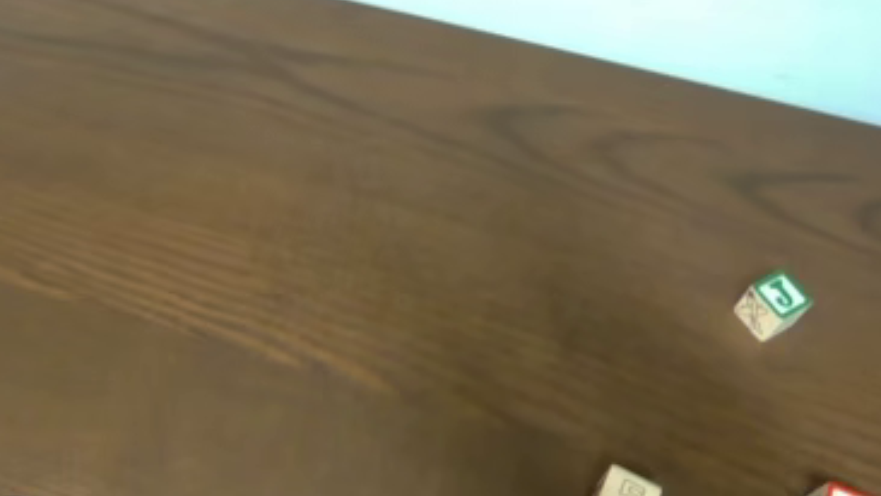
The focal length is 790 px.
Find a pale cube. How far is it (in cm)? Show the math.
Position in the image: (776, 302)
Opposite edges: (748, 329), (796, 282)
Size in the image = sqrt((796 - 748)^2 + (329 - 282)^2) = 67 px
Actual size ≈ 4.3 cm
Depth = focal length * actual size / size in the image = 790 * 4.3 / 67 = 50.7 cm
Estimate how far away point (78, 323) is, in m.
0.502
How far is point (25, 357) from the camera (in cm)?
48.7
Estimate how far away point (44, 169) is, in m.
0.572
